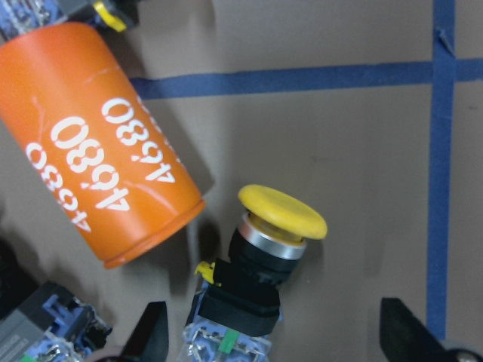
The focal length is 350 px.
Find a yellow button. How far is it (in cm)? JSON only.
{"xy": [272, 205], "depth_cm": 13.4}
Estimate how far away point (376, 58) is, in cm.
15.5
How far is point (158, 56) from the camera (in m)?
0.154
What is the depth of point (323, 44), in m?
0.154
